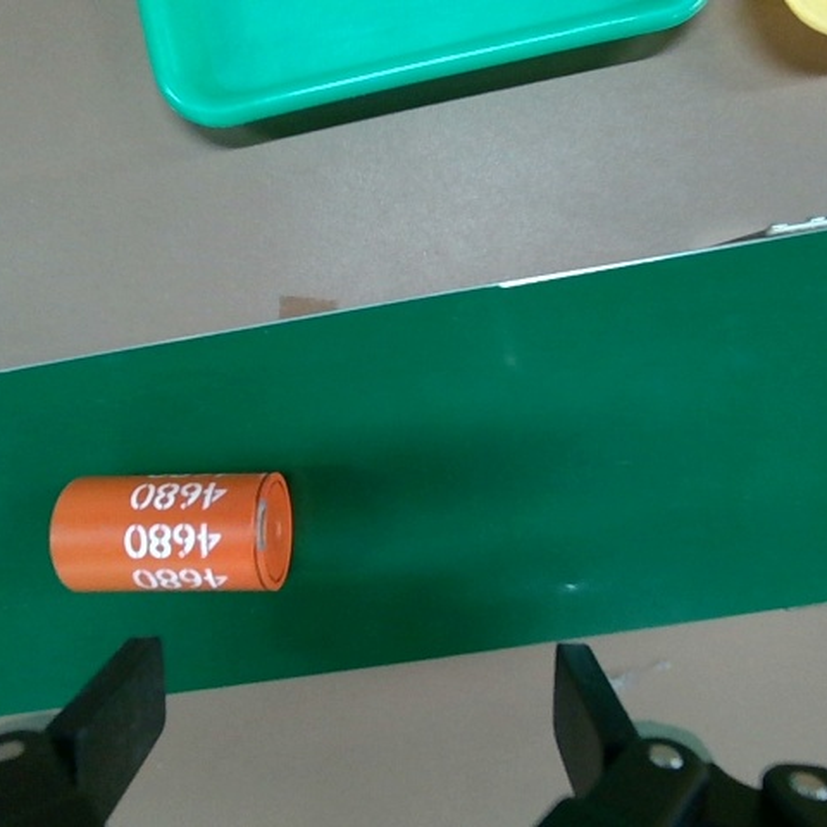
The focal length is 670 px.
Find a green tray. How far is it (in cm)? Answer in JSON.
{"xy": [702, 435], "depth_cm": 26.5}
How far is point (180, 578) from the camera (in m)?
0.241
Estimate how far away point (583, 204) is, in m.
0.320
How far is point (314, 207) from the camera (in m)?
0.325
